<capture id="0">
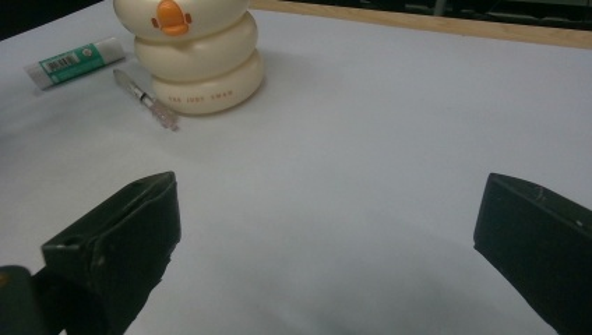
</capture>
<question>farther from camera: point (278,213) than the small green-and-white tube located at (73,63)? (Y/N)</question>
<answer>N</answer>
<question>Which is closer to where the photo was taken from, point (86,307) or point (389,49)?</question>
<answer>point (86,307)</answer>
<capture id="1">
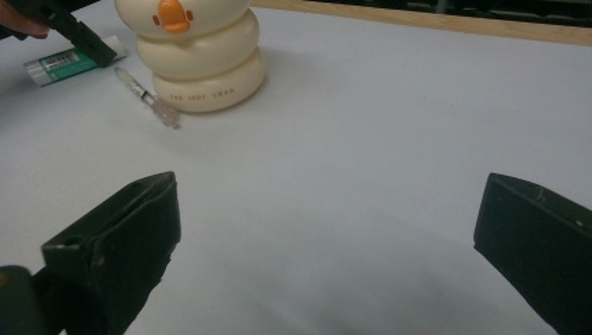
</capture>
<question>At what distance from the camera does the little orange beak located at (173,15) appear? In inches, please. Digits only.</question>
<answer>7.8</answer>
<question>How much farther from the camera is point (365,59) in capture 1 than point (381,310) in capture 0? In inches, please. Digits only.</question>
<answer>6.3</answer>
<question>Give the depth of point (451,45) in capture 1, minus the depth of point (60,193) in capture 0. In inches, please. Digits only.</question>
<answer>3.4</answer>
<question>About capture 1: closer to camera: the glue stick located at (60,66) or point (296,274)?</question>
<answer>point (296,274)</answer>
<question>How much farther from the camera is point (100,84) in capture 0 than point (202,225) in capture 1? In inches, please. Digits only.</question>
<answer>5.5</answer>
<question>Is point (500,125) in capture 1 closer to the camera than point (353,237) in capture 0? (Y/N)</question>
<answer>N</answer>
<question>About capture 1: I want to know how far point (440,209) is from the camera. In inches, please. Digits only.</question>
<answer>7.1</answer>
